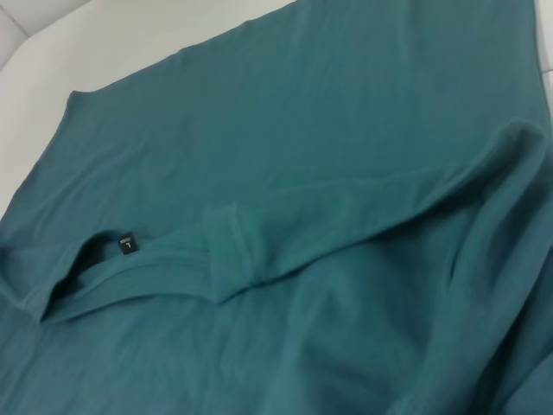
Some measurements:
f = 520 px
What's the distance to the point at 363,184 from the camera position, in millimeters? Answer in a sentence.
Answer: The estimated depth of the point at 363,184 from the camera is 314 millimeters.
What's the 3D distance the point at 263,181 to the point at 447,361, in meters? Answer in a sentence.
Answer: Between the point at 263,181 and the point at 447,361, the distance is 0.190 meters.
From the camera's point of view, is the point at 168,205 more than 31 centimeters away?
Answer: yes
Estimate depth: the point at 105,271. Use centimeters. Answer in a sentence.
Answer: The camera is separated from the point at 105,271 by 40.7 centimeters.
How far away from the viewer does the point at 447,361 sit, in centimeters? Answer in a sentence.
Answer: The point at 447,361 is at a depth of 22.1 centimeters.
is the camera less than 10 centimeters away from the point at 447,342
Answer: no
